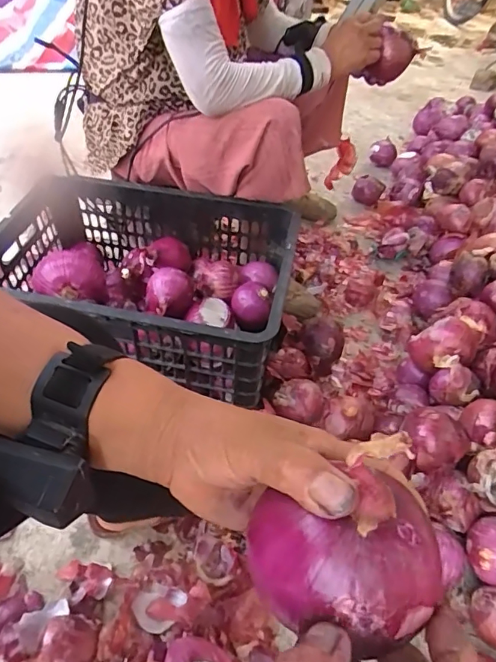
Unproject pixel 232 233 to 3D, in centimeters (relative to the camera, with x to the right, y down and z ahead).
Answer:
(-3.0, -18.5, 90.5)

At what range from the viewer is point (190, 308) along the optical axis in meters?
0.778

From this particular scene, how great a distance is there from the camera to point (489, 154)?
1.293 meters

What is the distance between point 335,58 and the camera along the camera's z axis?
84.2 cm

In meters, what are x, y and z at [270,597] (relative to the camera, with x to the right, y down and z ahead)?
(0.010, 0.115, 0.200)

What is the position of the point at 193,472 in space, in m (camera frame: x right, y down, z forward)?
(-0.028, 0.073, 0.241)

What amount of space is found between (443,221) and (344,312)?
1.134 feet

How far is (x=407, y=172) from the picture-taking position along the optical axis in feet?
4.450

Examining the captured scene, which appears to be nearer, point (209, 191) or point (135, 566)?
point (135, 566)

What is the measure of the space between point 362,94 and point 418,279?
4.148ft

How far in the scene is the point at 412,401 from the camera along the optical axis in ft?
2.738

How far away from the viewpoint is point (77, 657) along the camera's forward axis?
57.8cm

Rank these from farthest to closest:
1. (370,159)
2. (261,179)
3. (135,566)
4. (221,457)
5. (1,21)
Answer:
(1,21) → (370,159) → (261,179) → (135,566) → (221,457)

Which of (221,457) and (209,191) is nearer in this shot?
(221,457)

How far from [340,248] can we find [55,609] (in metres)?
0.963

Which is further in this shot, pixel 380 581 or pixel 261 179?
pixel 261 179

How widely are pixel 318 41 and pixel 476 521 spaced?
0.837 metres

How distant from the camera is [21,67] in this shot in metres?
1.852

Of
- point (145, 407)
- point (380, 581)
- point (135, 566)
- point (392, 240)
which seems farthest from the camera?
point (392, 240)

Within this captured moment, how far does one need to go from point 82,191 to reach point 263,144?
1.269ft

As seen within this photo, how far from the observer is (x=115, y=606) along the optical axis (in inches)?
25.25

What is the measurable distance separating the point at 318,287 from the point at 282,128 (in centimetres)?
42.7

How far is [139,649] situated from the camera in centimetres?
59.8
